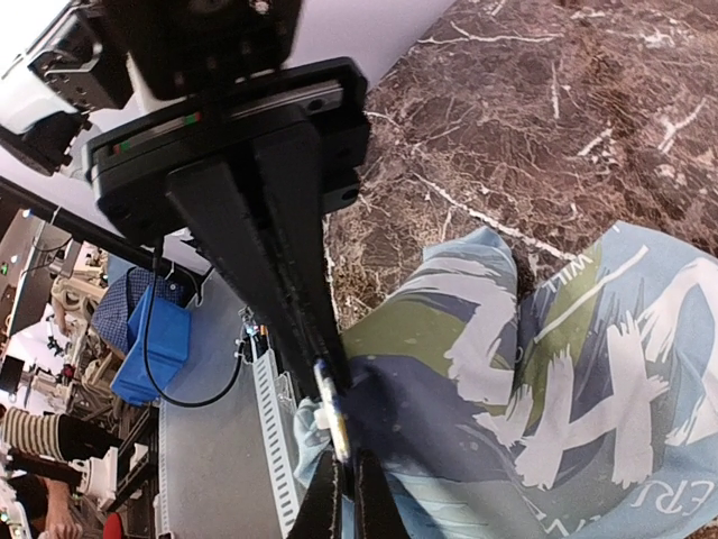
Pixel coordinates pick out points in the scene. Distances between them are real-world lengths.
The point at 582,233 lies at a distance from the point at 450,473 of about 22.2 centimeters.
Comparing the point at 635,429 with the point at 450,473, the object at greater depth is the point at 635,429.
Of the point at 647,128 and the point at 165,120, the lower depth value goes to the point at 165,120.
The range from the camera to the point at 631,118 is 24.4 centimeters.
